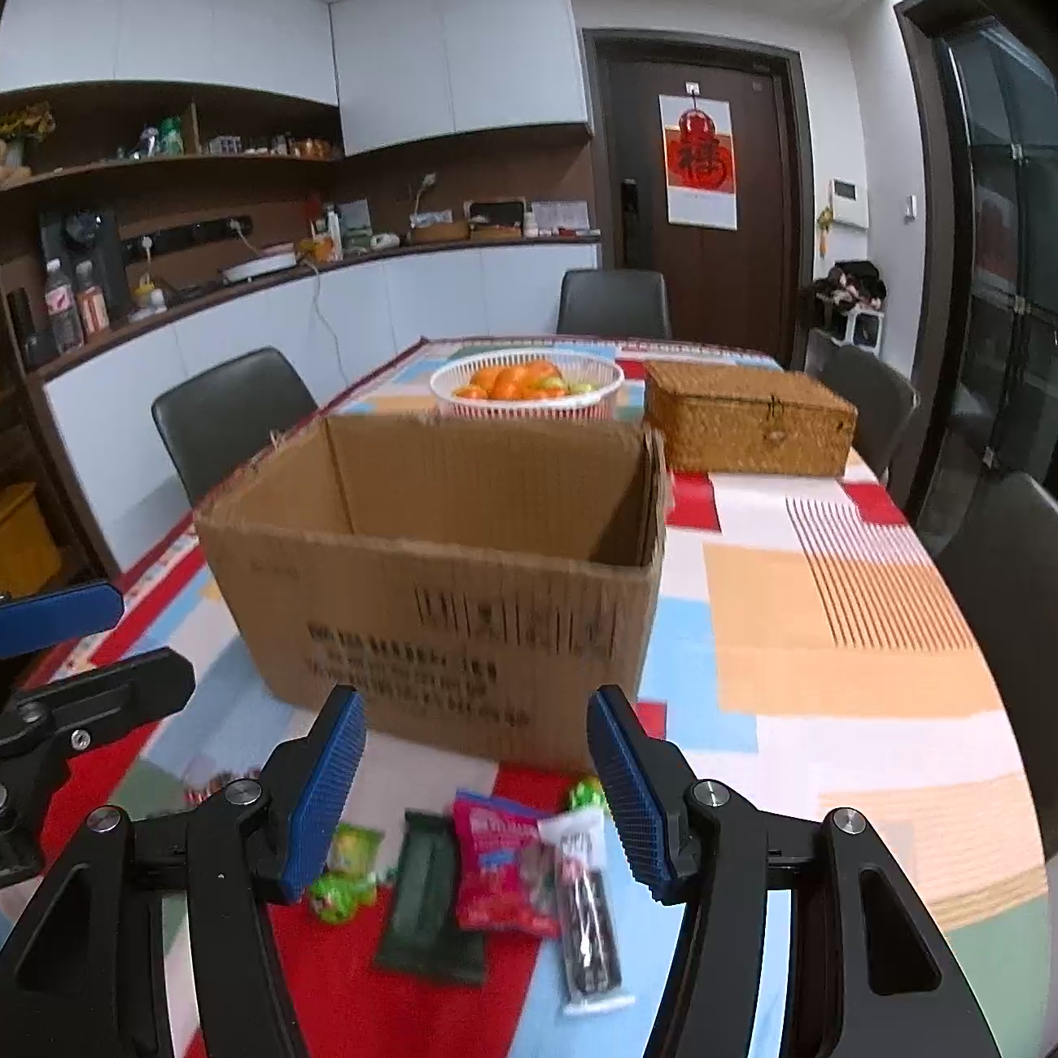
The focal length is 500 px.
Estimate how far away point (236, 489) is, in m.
0.266
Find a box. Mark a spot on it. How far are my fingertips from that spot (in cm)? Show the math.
Where the fingertips would meet: pixel (480, 699), depth ≈ 12.9 cm
Box: pixel (470, 570), depth ≈ 18.5 cm
Forward = object depth - fingertip depth = 18.5 - 12.9 = 5.6 cm
Right of the fingertips ≈ -0.3 cm
Down from the fingertips ≈ -3.3 cm
Straight-line distance = √(forward² + right² + down²) = √(5.6² + (-0.3)² + (-3.3)²) = 6.5 cm
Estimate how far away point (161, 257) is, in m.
1.197
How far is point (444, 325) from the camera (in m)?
1.953
